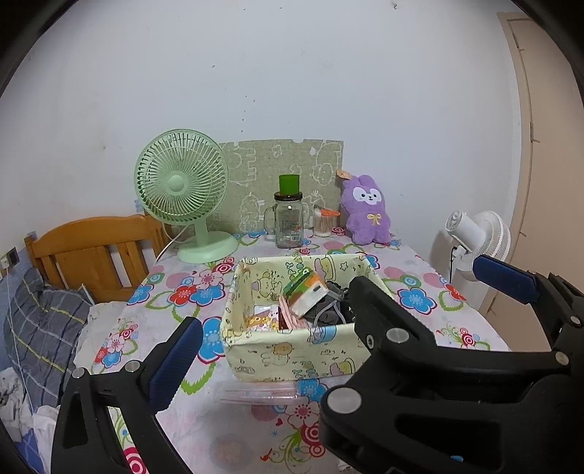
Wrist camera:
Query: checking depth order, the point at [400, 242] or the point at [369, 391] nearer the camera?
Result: the point at [369, 391]
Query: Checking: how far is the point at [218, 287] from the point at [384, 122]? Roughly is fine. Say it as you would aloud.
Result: sixty-nine centimetres
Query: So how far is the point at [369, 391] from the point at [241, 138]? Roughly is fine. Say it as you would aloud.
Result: sixty-seven centimetres
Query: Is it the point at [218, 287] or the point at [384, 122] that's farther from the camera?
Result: the point at [384, 122]
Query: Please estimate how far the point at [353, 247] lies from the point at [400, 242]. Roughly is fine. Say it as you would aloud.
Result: sixteen centimetres
